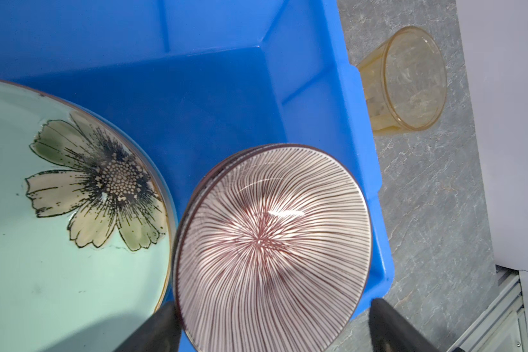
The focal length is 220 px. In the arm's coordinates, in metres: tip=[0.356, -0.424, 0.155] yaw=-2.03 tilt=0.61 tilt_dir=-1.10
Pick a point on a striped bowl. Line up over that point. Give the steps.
Striped bowl: pixel (270, 261)
Spot straight below the gripper: (238, 274)
Gap right in the picture ≈ 0.025 m
Gap up in the picture ≈ 0.004 m
Picture right, in the arm's axes = (cos(yaw), sin(yaw)) = (cos(-2.03), sin(-2.03)) = (-0.443, -0.896)
Picture up, in the arm's axes = (-sin(yaw), cos(yaw)) = (0.896, -0.443)
Move = gap right × picture right + gap up × picture up = 0.025 × (-0.443, -0.896) + 0.004 × (0.896, -0.443) = (-0.007, -0.024) m
New position = tip + move = (0.356, -0.424) + (-0.007, -0.024) = (0.349, -0.448) m
Length of the move = √((-0.007)² + (-0.024)²) = 0.025 m
Lined up already (within 0.02 m)? 0.025 ≥ 0.02, so no
